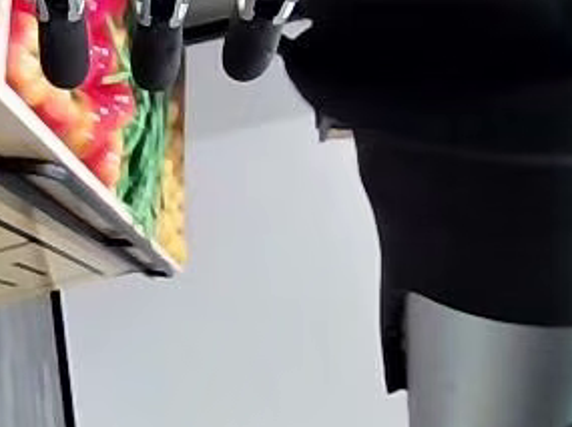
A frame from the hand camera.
Measured from the camera, pixel (546, 211) is 0.07 metres away.
Looking at pixel (253, 393) and pixel (181, 3), the camera sits closer to pixel (181, 3).
Along the camera's viewing axis, pixel (398, 321) is 0.11 metres out.
In the comparison between pixel (550, 393) and pixel (490, 225), the closer to the camera is pixel (490, 225).
